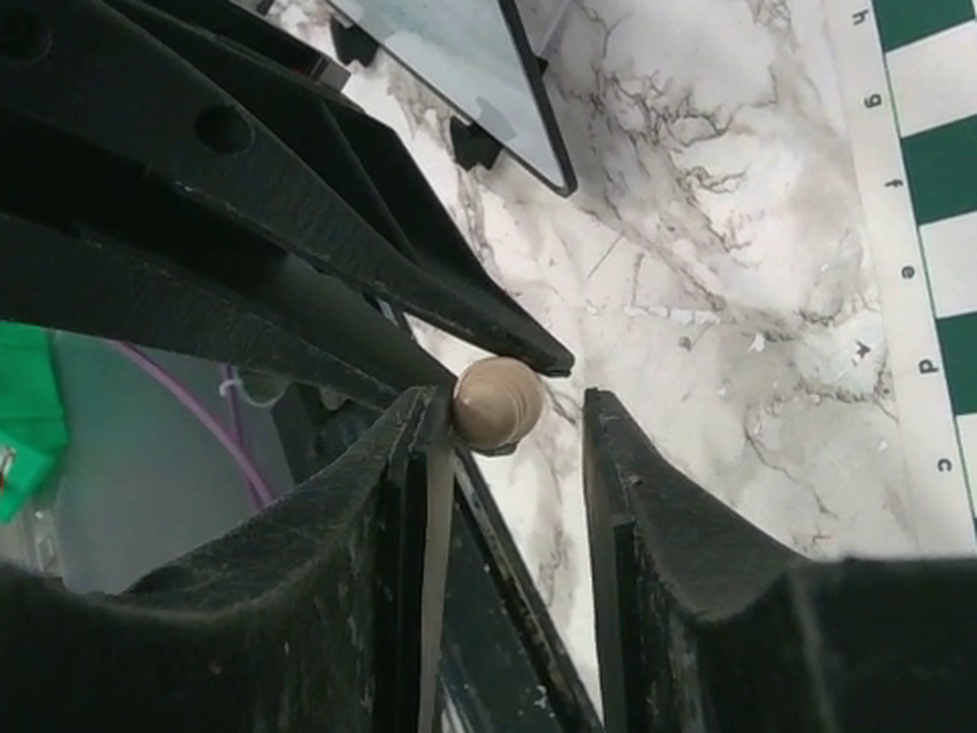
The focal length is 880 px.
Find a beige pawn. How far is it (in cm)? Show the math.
Location: (497, 391)
Edges: (465, 371), (526, 433)
Apparent span = √((526 − 465)² + (433 − 371)²) = 87 px
Physical span ≈ 1.6 cm
Distance = focal length × physical span / apparent span = 880 × 1.6 / 87 = 16.2 cm
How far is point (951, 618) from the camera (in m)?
0.032
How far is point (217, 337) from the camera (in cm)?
16.3
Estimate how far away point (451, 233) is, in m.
0.197
